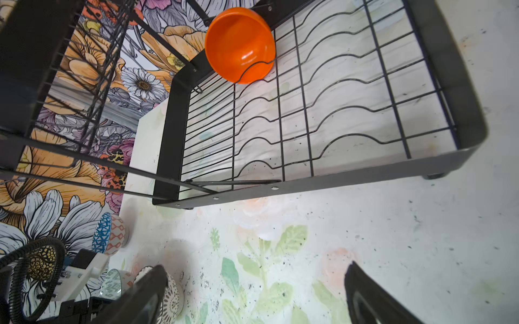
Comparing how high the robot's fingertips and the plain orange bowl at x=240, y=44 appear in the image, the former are lower.
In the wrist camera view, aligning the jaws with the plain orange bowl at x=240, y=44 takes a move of 18mm left and 129mm up.
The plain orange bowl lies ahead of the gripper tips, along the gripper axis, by 295mm.
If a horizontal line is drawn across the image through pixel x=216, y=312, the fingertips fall above it.
